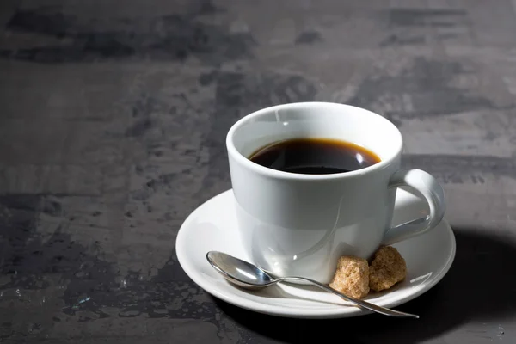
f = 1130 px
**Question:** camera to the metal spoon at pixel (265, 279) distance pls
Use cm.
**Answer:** 58.2 cm

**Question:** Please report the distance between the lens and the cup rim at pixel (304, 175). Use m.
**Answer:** 0.554 m

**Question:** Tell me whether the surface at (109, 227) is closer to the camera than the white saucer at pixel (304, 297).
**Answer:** no

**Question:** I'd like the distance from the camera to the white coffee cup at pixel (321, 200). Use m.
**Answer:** 0.560 m

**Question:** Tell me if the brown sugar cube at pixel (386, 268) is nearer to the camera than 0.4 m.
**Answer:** no

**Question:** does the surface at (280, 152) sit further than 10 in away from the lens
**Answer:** yes

